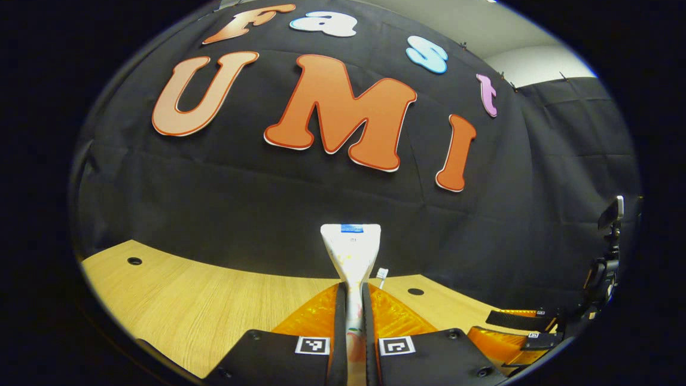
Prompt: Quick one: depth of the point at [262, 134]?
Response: Roughly 410 mm.

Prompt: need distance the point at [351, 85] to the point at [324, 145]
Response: Roughly 212 mm.

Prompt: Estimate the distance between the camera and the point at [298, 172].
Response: Roughly 458 mm.

